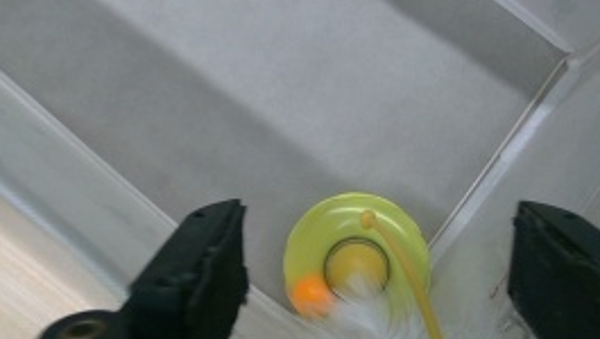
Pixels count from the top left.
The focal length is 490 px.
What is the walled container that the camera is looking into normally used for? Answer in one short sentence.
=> It is normally used for holding or storing things.
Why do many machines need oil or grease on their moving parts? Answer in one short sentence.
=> It reduces friction and wear between the parts.
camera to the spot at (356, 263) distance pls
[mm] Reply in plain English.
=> Seen from the camera, the spot at (356, 263) lies at a depth of 271mm.
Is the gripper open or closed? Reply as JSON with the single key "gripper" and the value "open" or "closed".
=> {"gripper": "open"}
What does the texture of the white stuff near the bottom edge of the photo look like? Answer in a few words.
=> Wispy and feathery
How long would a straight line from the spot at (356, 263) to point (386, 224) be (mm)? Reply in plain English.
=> As the crow flies, the spot at (356, 263) to point (386, 224) is 28mm.
